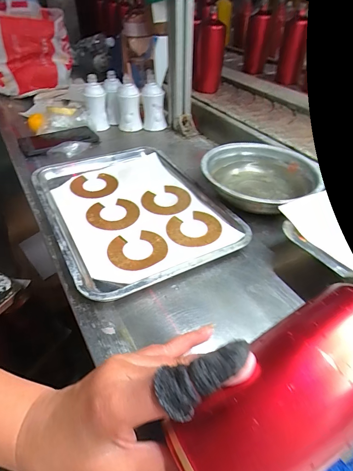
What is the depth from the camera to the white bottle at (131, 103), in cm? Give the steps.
Edges: (127, 74), (130, 132)
Physical span parallel to the image plane ≈ 14.1 cm
Span in the image = √((130 - 127)² + (132 - 74)²) = 58 px
Focal length ≈ 300 px
Depth = focal length × physical span / span in the image = 300 × 14.1 / 58 = 72.9 cm
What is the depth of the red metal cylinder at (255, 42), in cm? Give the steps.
Edges: (261, 9), (251, 75)
Physical span parallel to the image plane ≈ 23.6 cm
Span in the image = √((261 - 251)² + (75 - 9)²) = 67 px
Depth = focal length × physical span / span in the image = 300 × 23.6 / 67 = 105.7 cm
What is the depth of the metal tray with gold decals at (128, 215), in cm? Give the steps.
Edges: (77, 290), (244, 221)
Physical span parallel to the image plane ≈ 29.7 cm
Span in the image = √((244 - 77)² + (290 - 221)²) = 181 px
Depth = focal length × physical span / span in the image = 300 × 29.7 / 181 = 49.2 cm
